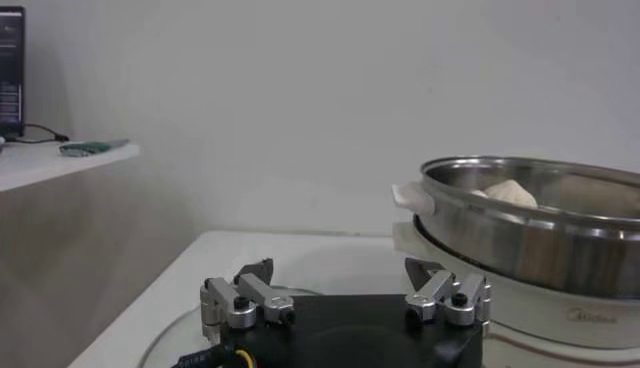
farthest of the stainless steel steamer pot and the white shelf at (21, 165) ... white shelf
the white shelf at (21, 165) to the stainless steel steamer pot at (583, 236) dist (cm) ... 64.6
